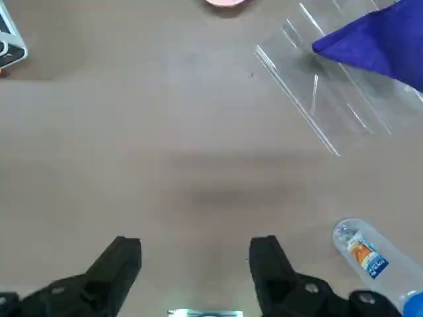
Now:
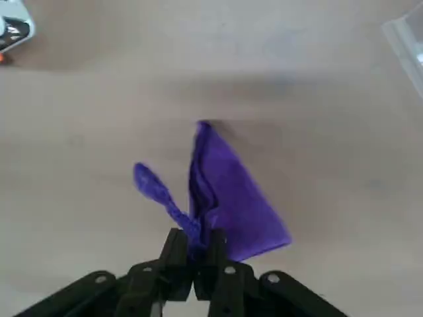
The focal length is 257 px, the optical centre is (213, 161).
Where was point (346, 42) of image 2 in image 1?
[233, 58]
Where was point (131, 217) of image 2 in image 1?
[92, 195]
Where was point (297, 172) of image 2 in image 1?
[214, 149]
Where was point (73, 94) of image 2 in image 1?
[52, 97]
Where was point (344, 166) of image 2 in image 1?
[245, 143]
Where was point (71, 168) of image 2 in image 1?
[45, 155]
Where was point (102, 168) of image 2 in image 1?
[70, 154]
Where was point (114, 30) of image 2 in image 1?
[83, 53]
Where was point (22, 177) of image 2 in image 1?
[4, 165]
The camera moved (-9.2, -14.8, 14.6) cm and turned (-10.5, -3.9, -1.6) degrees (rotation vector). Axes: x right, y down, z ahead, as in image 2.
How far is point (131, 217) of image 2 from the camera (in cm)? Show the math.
In image 1: (92, 195)
Lens distortion: small
Without the rotation = (92, 195) rotated by (10.5, 3.9, 1.6) degrees = (113, 144)
Shift in y = 144 − 217 = -73 px
Pixels from centre = 144 − 161 = -17 px
Depth = (focal length × move down − pixels from centre × move ahead) / shift = (257 × (-14.8) − (-17) × 14.6) / (-73) = (-3803.6 − (-248.2)) / (-73) = -3555.4 / (-73) = 48.7 cm
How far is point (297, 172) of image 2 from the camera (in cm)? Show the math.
In image 1: (214, 149)
Lens distortion: small
Without the rotation = (214, 149) rotated by (10.5, 3.9, 1.6) degrees = (233, 101)
Shift in y = 101 − 172 = -71 px
Pixels from centre = 101 − 161 = -60 px
Depth = (focal length × move down − pixels from centre × move ahead) / shift = (257 × (-14.8) − (-60) × 14.6) / (-71) = (-3803.6 − (-876)) / (-71) = -2927.6 / (-71) = 41.2 cm
